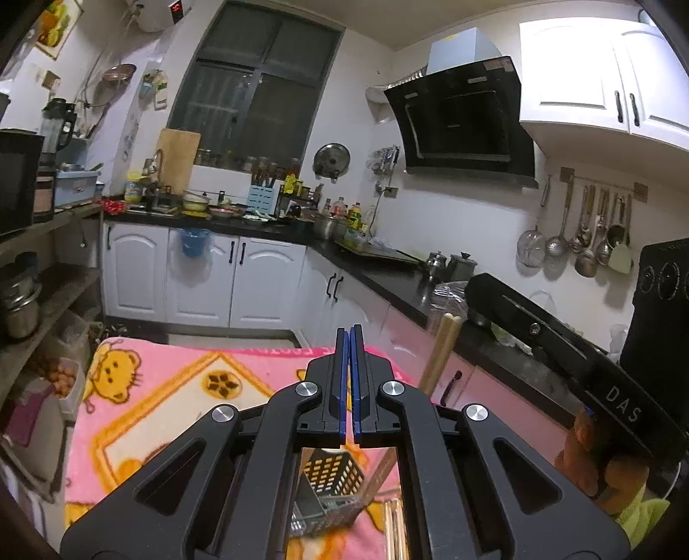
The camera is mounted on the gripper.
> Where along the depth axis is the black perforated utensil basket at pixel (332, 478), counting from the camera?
about 27.6 cm
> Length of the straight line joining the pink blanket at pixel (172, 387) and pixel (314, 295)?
about 106.2 cm
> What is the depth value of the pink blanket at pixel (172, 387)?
about 42.1 cm
